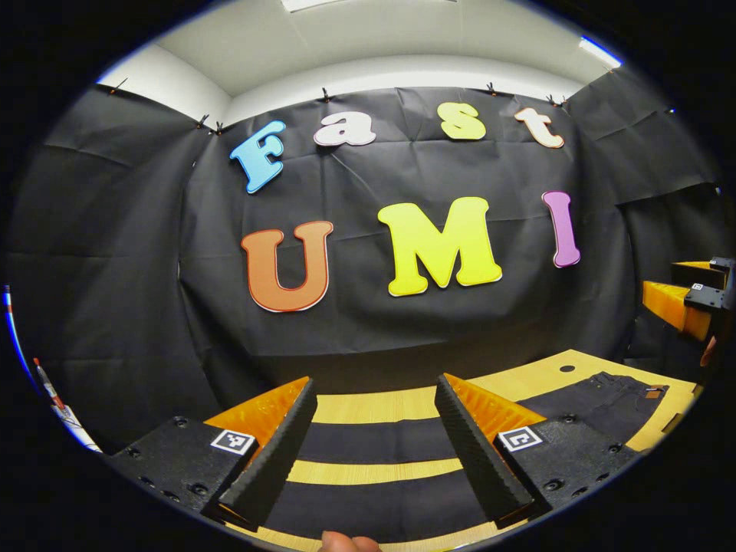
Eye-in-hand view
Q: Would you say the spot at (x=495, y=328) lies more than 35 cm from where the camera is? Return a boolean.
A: true
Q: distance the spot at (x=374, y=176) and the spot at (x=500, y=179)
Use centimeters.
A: 41.6
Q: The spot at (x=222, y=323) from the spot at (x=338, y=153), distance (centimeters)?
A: 73.2
